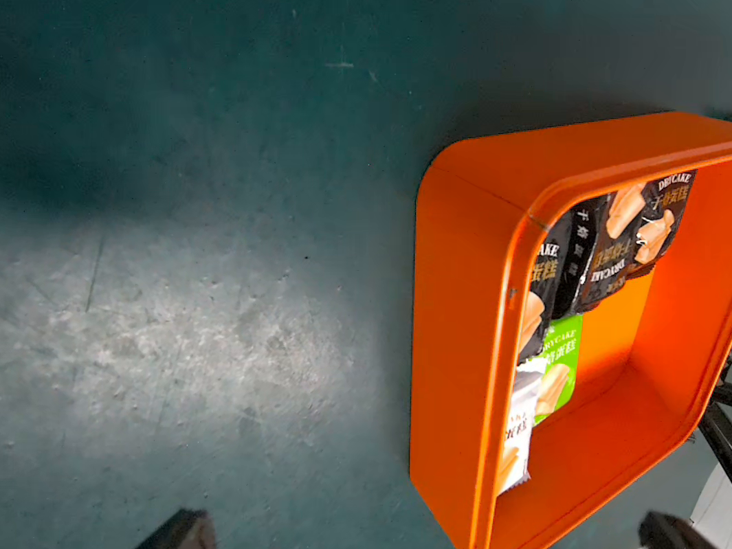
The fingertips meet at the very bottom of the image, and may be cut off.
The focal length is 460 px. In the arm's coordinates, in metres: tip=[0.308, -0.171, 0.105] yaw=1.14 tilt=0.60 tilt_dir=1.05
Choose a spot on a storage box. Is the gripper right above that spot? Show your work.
Storage box: at (505, 183)
Going straight down, the gripper lands at: (281, 322)
Error right in the picture ≈ 0.064 m
Error up in the picture ≈ 0.046 m
Picture right, in the arm's axes = (cos(yaw), sin(yaw)) = (cos(1.14), sin(1.14)) = (0.418, 0.909)
Picture up, in the arm's axes = (-sin(yaw), cos(yaw)) = (-0.909, 0.418)
Move = error right · picture right + error up · picture up = 0.064 · (0.418, 0.909) + 0.046 · (-0.909, 0.418) = (-0.015, 0.077) m
Goal = tip + move = (0.308, -0.171) + (-0.015, 0.077) = (0.293, -0.094) m
Length of the move = √((-0.015)² + 0.077²) = 0.078 m
Lined up (within 0.02 m)? 0.078 ≥ 0.02, so no
